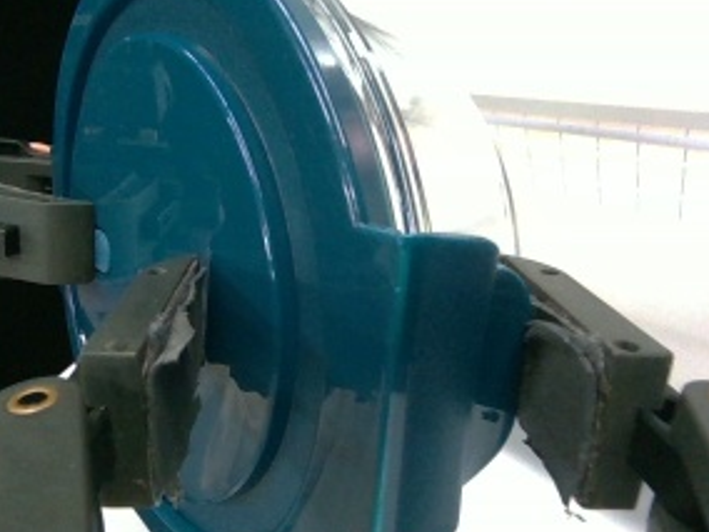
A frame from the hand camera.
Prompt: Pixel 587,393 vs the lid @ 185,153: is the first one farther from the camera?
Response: No

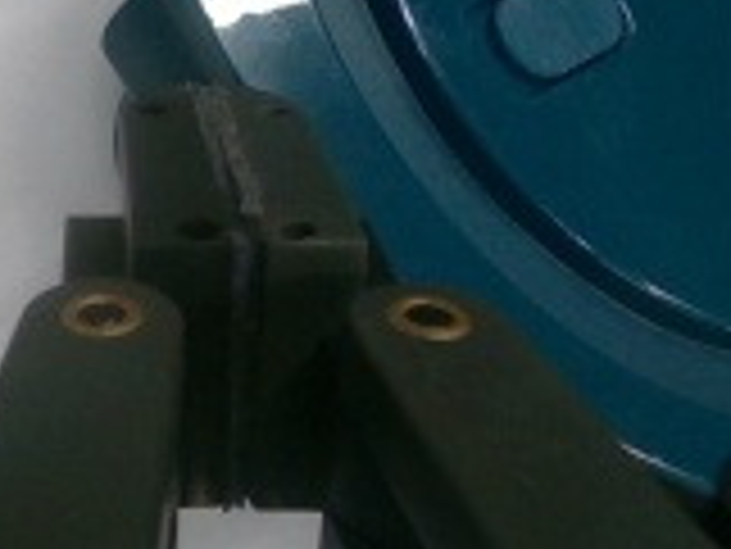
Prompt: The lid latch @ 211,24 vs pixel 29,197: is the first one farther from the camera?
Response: No

